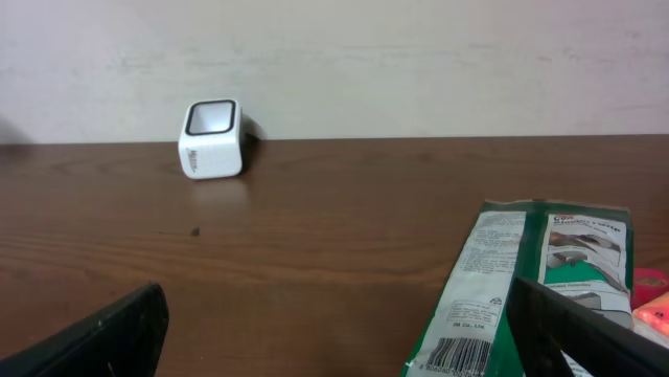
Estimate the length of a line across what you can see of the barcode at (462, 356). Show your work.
Actual span ≈ 3.3 cm
Endpoints: (433, 350), (487, 361)
Apparent span = sqrt((487 - 433)^2 + (361 - 350)^2) = 55 px
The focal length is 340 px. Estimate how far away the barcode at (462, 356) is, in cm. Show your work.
Depth = focal length * actual span / apparent span = 340 * 3.3 / 55 = 20.4 cm
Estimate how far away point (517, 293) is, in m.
0.092
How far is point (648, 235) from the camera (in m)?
0.353
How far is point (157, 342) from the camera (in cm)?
8.9
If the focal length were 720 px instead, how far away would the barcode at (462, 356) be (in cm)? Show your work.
Depth = focal length * actual span / apparent span = 720 * 3.3 / 55 = 43.2 cm
